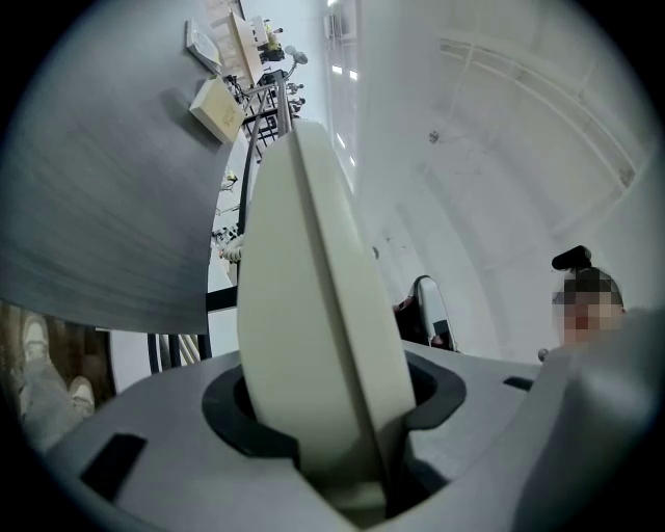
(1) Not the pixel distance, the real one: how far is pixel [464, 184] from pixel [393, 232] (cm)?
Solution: about 276.4 cm
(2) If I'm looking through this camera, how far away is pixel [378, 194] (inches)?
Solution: about 161.2 in
